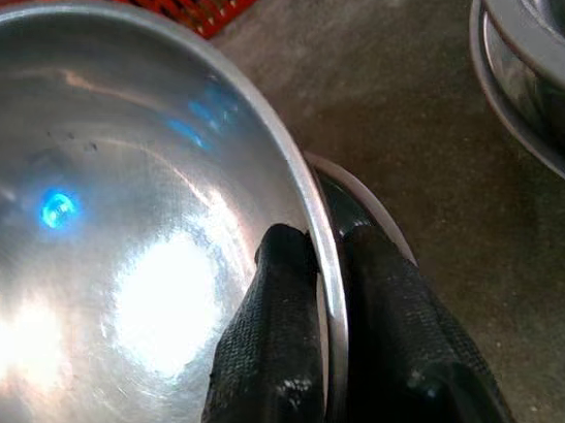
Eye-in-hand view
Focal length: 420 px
### Identify whichever of the point at column 242, row 362 and the point at column 10, row 269 lies farther from the camera. Answer in JSON.
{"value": "point at column 10, row 269"}

### I'm trying to figure out if the point at column 367, row 327 or the point at column 183, row 284 is closer to the camera. Which? Answer in JSON.
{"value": "point at column 367, row 327"}

### For this image, determine the depth of the point at column 333, row 180. Give it in inches. Answer in JSON.
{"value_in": 5.3}

